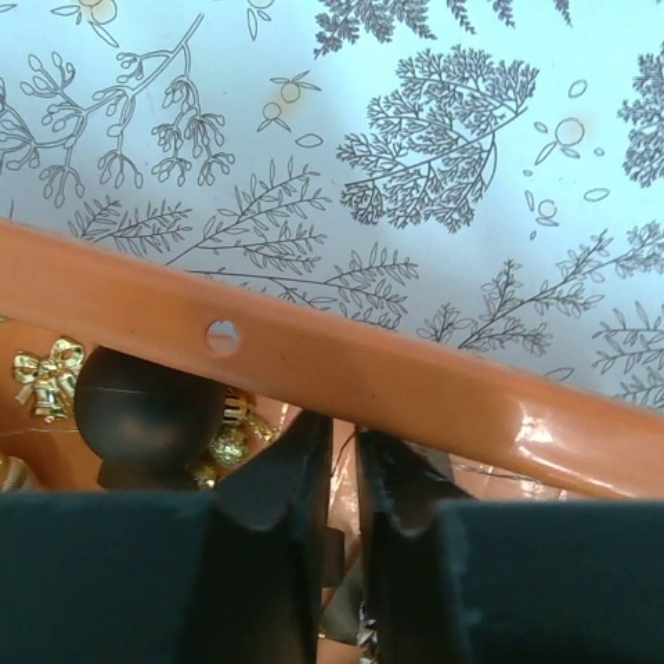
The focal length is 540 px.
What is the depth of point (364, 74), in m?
0.183
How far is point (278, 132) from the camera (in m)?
0.189
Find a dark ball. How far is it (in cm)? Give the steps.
Location: (145, 414)
Opposite edges: (75, 395), (212, 437)
Span in pixels = √((212 − 75)² + (437 − 395)²) = 143 px
Physical span ≈ 4.3 cm
Depth = focal length × physical span ÷ span in pixels = 540 × 4.3 ÷ 143 = 16.2 cm
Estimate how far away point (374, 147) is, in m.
0.186
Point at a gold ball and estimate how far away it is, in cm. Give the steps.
Location: (228, 448)
Opposite edges: (213, 458), (244, 437)
Span in pixels = √((244 − 213)² + (458 − 437)²) = 37 px
Physical span ≈ 1.3 cm
Depth = focal length × physical span ÷ span in pixels = 540 × 1.3 ÷ 37 = 19.0 cm
